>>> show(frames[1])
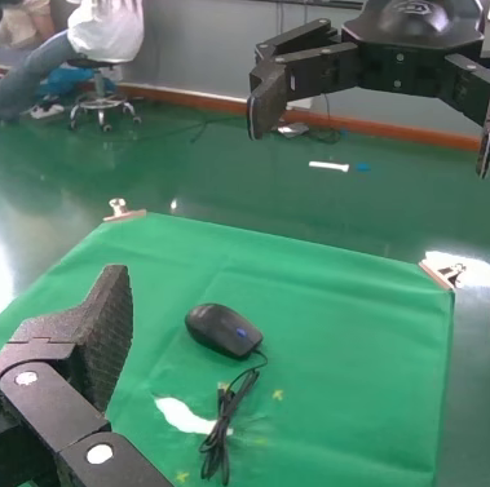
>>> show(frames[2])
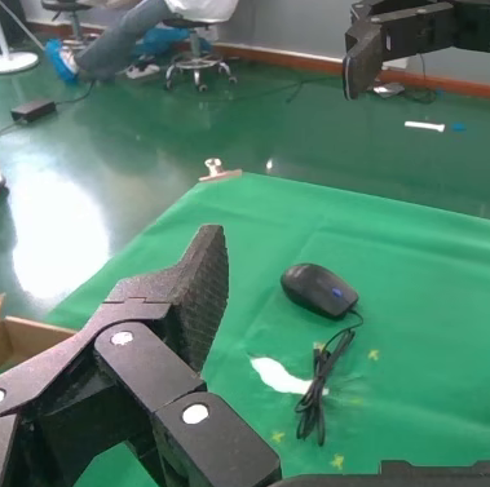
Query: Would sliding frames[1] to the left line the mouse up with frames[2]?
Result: no
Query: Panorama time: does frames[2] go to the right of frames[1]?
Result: no
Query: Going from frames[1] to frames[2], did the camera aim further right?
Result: no
